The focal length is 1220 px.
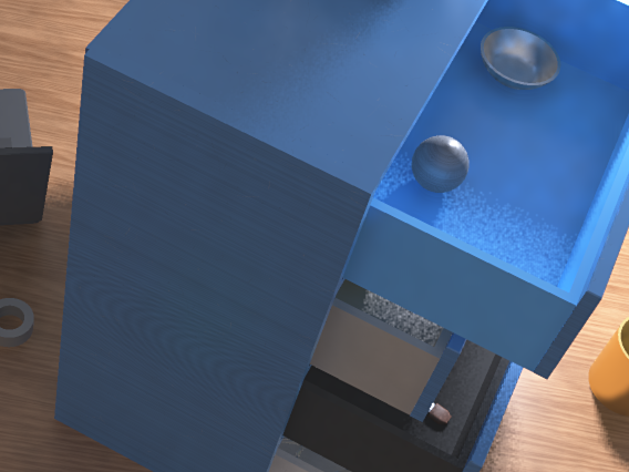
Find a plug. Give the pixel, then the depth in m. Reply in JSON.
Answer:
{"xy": [439, 414], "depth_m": 1.202}

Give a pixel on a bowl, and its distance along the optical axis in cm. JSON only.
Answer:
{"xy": [519, 58], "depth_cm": 116.2}

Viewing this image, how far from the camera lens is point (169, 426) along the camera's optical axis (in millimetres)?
1190

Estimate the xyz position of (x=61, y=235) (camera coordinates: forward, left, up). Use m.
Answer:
(1.431, 0.298, 0.001)

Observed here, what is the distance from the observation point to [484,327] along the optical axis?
93.6cm

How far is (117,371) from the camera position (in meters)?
1.162

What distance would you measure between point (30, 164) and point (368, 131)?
1.677ft

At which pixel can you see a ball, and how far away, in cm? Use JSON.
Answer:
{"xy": [440, 164], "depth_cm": 100.3}

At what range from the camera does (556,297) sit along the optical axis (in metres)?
0.881

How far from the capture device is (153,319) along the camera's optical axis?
1.075m

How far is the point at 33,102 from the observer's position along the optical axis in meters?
1.550

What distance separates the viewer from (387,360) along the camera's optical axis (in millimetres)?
1015

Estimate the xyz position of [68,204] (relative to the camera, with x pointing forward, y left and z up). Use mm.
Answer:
(1462, 296, 38)

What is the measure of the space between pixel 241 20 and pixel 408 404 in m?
0.354

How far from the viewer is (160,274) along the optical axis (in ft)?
3.357

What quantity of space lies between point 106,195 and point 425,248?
0.264 meters
